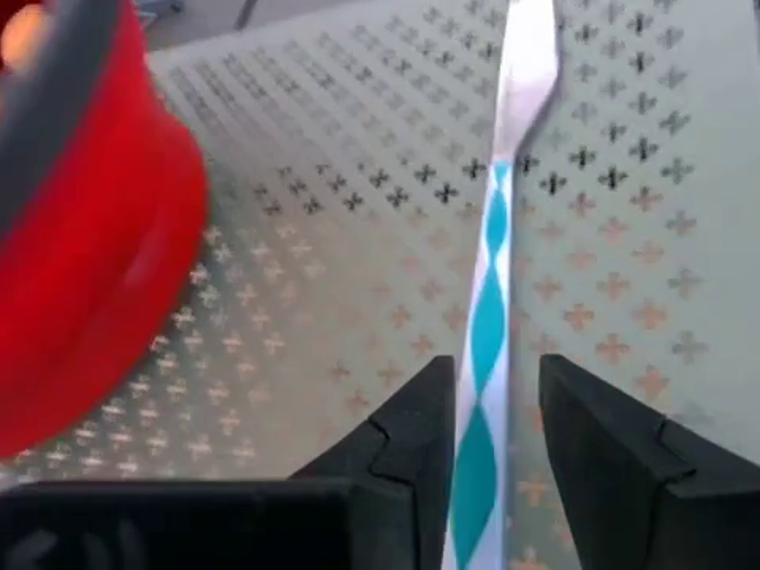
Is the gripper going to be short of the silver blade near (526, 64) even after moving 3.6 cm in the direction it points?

Yes

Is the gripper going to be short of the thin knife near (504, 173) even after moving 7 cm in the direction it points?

No

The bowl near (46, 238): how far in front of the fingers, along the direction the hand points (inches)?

About 0.3 in

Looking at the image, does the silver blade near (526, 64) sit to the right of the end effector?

Yes

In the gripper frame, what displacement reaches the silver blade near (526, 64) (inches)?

0.6 in to the right; 2.6 in up; 3.3 in forward

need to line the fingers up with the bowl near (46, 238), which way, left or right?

Left

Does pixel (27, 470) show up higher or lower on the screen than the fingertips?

Lower

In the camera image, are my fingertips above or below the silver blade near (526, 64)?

Below

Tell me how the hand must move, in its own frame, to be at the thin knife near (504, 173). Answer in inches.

0.2 in to the right; 1.4 in up; 2.2 in forward

